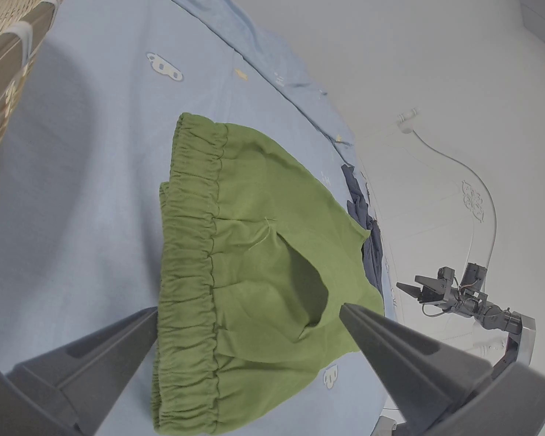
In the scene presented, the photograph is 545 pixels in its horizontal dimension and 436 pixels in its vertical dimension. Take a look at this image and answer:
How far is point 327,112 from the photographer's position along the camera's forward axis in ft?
2.115

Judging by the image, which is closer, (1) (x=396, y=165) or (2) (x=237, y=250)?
(2) (x=237, y=250)

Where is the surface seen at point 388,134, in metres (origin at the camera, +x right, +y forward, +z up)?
(0.792, 1.126, 0.554)

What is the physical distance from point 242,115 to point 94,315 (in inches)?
11.00

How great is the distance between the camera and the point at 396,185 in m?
1.017

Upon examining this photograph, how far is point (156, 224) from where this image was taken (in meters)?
0.112

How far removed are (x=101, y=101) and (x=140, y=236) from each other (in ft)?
0.368

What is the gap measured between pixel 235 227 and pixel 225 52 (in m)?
0.385

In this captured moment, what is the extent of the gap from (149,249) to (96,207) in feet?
0.137

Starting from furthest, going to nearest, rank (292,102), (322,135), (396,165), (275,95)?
(396,165) > (322,135) > (292,102) > (275,95)

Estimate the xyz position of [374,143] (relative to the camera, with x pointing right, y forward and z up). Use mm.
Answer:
(700, 1177, 503)

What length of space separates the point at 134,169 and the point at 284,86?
0.485 metres

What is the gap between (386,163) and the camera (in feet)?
3.577

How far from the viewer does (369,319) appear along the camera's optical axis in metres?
0.076

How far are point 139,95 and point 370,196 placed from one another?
1.218 meters

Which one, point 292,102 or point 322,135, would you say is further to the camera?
point 322,135

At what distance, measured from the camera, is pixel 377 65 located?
1194mm

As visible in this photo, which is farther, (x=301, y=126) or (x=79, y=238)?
(x=301, y=126)

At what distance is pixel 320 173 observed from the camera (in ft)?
1.480

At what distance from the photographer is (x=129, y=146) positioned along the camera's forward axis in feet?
0.357

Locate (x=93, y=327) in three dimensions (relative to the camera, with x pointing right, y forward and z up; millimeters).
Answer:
(-90, 63, -57)

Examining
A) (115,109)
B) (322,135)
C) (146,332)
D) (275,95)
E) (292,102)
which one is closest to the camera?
(146,332)

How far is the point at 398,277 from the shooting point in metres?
0.868
